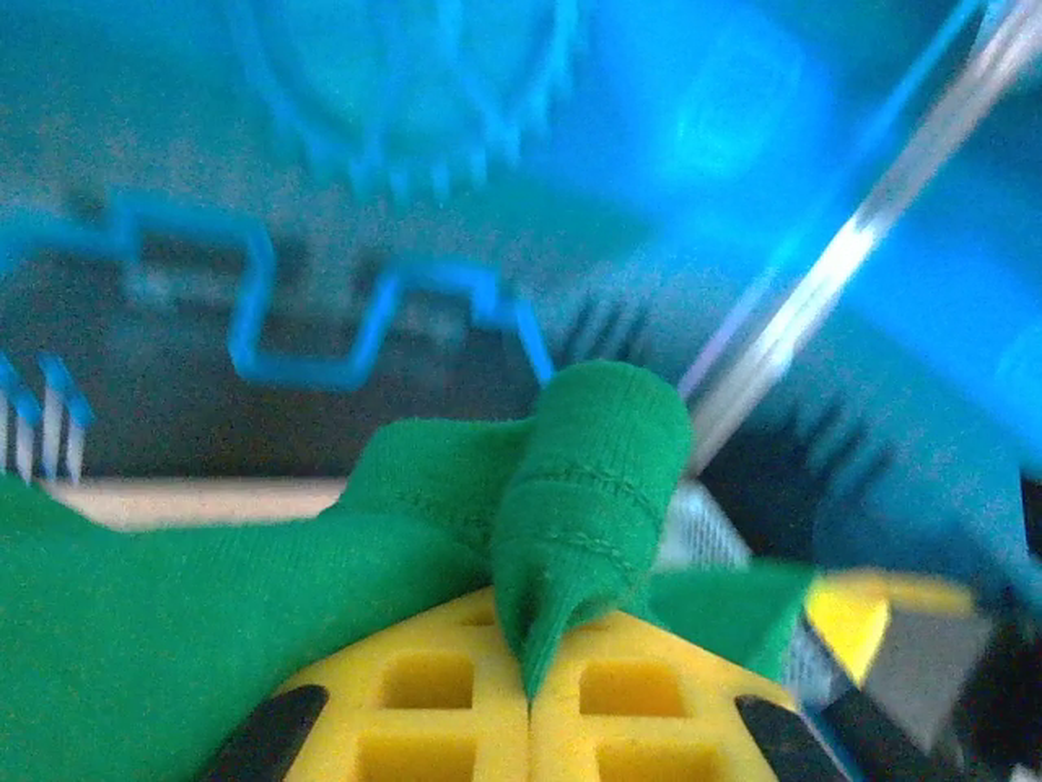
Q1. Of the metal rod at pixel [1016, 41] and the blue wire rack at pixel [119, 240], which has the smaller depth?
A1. the blue wire rack

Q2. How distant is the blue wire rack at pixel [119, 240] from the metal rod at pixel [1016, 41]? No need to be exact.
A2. approx. 88 cm

